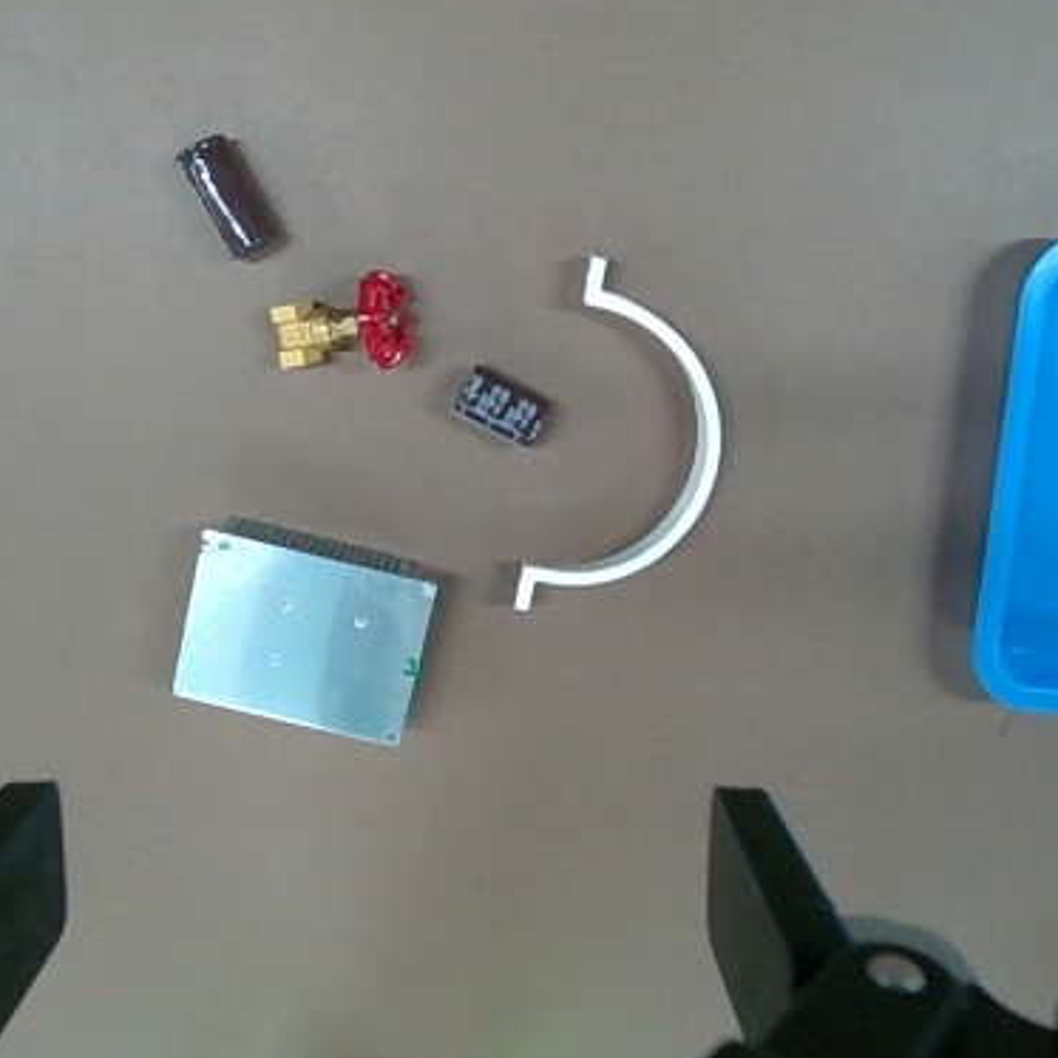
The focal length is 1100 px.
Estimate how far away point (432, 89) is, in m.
0.588
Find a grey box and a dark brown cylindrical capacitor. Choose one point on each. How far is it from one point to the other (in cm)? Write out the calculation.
Grey box: at (310, 625), depth ~ 59.9 cm
Dark brown cylindrical capacitor: at (214, 165), depth ~ 57.4 cm
Offset in the image plane ~ 24.9 cm
Depth offset = 59.9 - 57.4 = 2.5 cm
Distance = sqrt(offset in the image plane**2 + depth offset**2) = sqrt(24.9**2 + 2.5**2) = 25.0 cm
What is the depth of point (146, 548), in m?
0.633
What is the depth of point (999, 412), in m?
0.609
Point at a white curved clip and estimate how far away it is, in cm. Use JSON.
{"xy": [707, 460], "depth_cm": 59.4}
